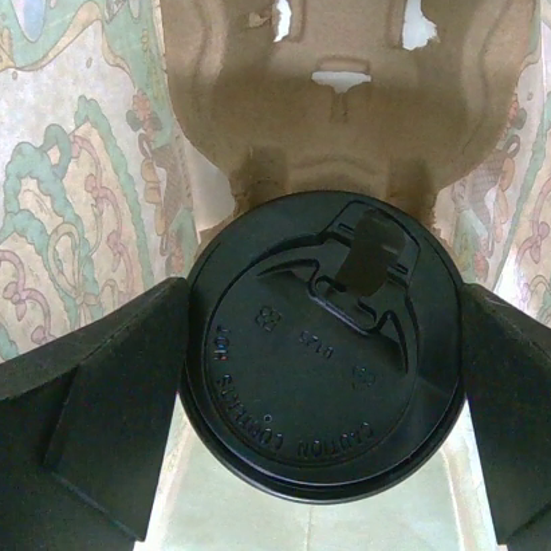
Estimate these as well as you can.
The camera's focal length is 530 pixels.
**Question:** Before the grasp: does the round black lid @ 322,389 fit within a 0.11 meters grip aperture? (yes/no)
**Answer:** Yes.

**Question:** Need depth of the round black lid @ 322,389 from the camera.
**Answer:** 0.139 meters.

